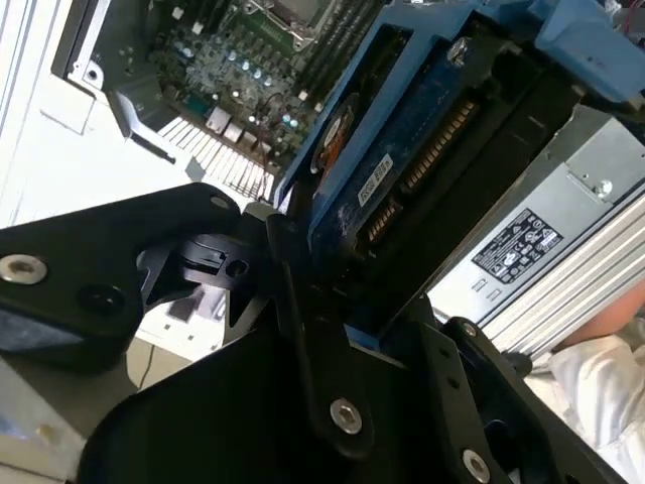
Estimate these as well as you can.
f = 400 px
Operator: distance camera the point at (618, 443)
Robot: Somewhere near 72.3 cm.
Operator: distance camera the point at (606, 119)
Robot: Somewhere near 29.5 cm.
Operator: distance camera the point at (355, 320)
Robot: Somewhere near 10.9 cm.
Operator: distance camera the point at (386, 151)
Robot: Somewhere near 10.6 cm.
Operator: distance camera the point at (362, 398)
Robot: Somewhere near 6.9 cm.
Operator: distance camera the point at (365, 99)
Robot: Somewhere near 14.1 cm.
